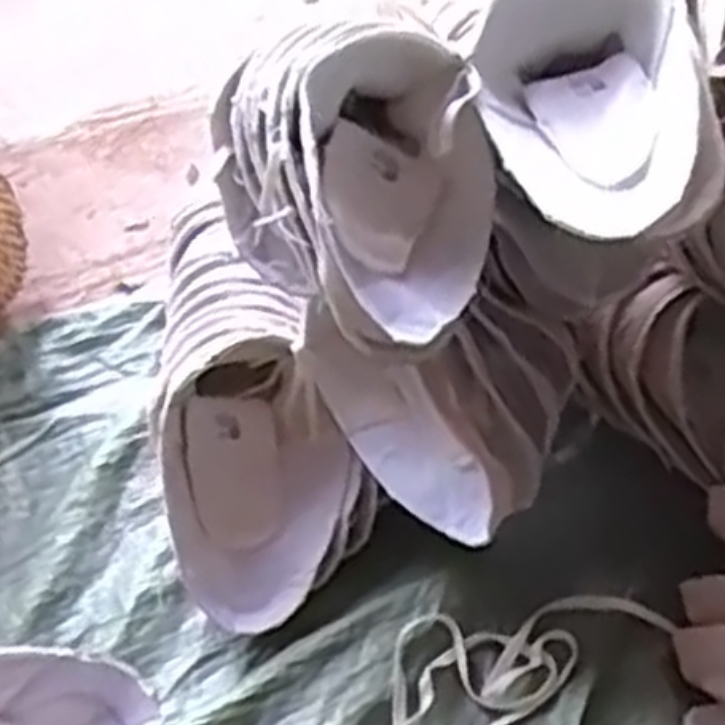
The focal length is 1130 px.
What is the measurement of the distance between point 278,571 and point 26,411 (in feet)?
1.051

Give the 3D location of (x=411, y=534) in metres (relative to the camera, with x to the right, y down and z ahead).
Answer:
(0.043, 0.148, 0.979)

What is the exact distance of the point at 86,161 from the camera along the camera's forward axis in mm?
1447

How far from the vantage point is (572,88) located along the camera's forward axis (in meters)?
0.783

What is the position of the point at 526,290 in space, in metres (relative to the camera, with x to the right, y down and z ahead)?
(0.130, -0.057, 0.888)

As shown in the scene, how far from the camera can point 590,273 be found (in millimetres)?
747

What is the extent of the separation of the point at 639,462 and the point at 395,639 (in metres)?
0.275

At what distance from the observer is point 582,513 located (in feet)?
3.184

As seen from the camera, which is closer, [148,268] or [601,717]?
[601,717]

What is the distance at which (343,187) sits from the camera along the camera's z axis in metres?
0.727

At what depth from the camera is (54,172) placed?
1440mm

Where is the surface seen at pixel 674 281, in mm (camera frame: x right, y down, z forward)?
(270, -70, 966)

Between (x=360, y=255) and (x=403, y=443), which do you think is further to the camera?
(x=403, y=443)

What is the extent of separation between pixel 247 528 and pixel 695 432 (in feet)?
1.243

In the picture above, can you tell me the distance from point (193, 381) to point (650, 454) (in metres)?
0.395

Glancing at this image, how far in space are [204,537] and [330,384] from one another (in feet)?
0.515

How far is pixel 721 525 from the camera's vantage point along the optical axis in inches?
33.79

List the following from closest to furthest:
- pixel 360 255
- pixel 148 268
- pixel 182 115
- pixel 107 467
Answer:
pixel 360 255 < pixel 107 467 < pixel 148 268 < pixel 182 115

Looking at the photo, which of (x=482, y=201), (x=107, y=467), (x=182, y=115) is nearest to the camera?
(x=482, y=201)

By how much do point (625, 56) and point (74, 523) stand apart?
57.2 cm

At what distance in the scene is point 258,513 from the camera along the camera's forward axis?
936mm

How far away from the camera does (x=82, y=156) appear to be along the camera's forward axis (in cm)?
145.6

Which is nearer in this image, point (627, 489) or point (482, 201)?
point (482, 201)
